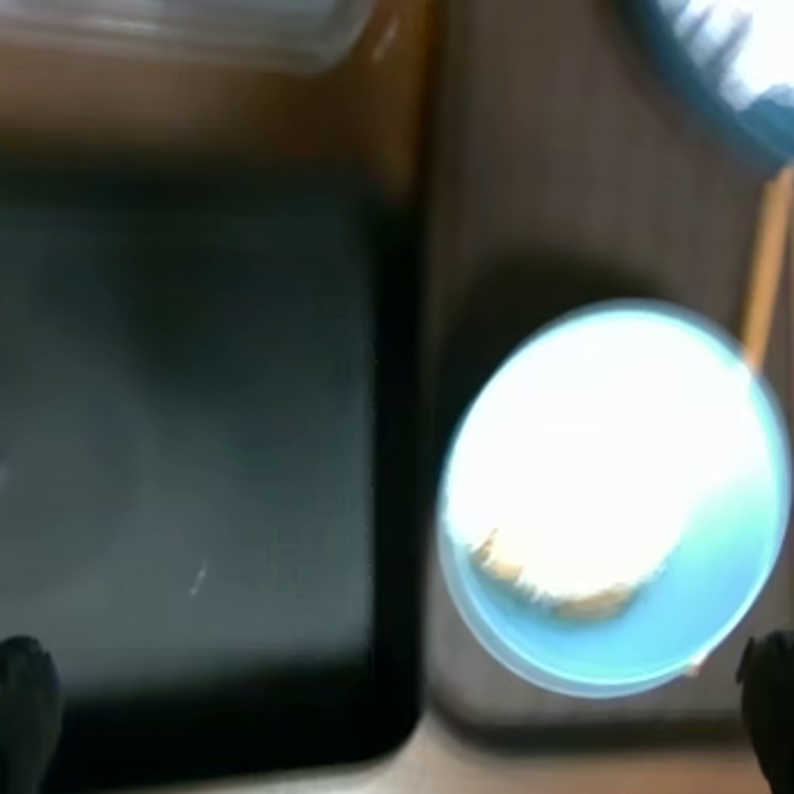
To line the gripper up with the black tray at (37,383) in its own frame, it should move 4.5 inches to the left and 0.9 inches down.
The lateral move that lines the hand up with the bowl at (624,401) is 3.5 inches to the right.
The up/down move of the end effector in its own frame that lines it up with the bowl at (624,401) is 1.9 inches down.
